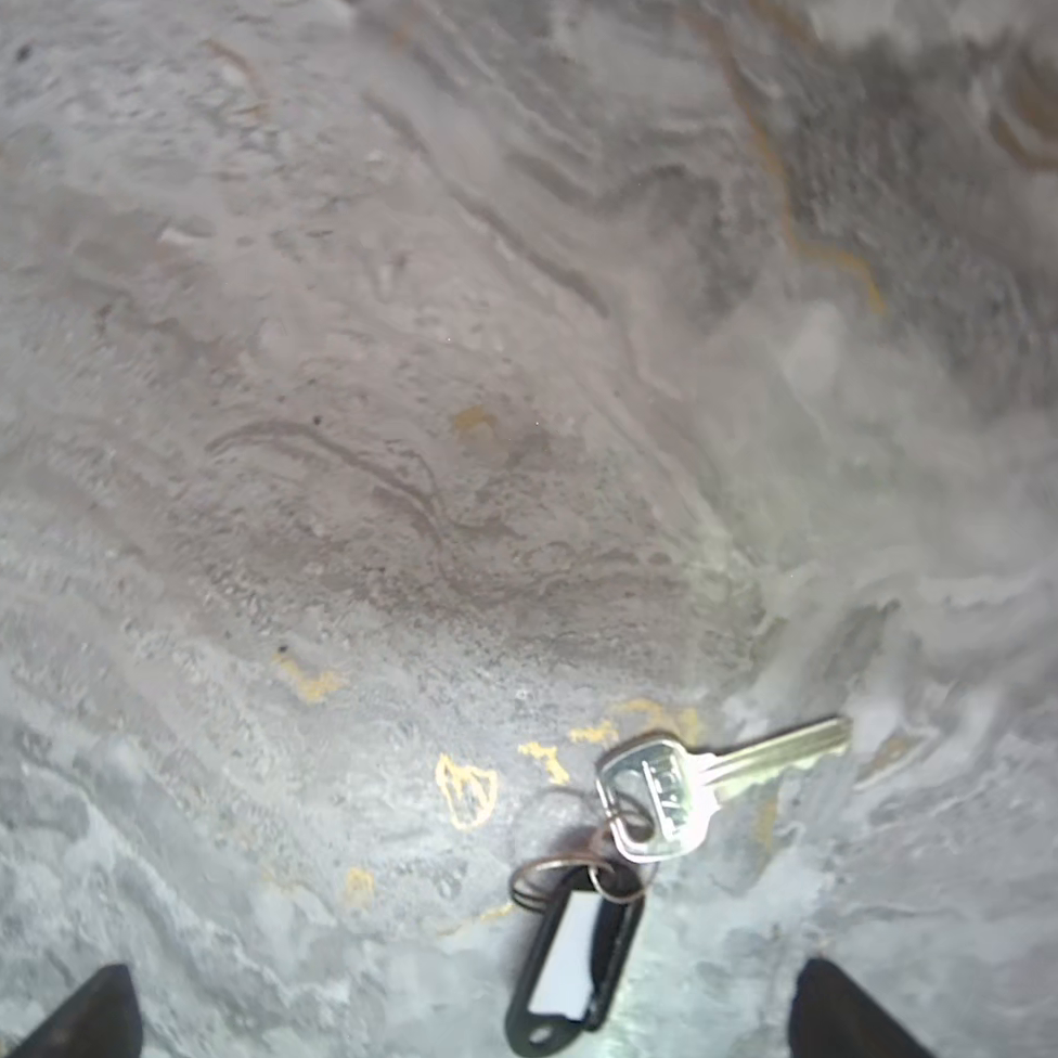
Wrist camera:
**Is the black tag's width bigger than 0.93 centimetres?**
yes

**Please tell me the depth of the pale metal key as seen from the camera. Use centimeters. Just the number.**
15.7

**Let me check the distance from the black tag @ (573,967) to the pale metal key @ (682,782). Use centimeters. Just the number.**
4.7

